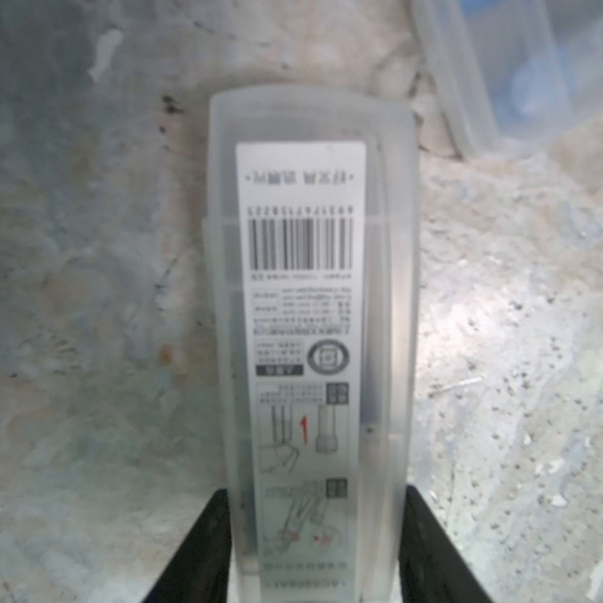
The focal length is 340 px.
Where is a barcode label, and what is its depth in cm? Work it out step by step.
Position in the image: (305, 243)
Opposite edges: (250, 244), (353, 243)
Span in the image = √((353 − 250)² + (244 − 243)²) = 103 px
Real span ≈ 2.1 cm
Distance = focal length × real span ÷ span in the image = 340 × 2.1 ÷ 103 = 6.9 cm
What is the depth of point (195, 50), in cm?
7.5
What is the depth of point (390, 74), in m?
0.077
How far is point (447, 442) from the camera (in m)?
0.101
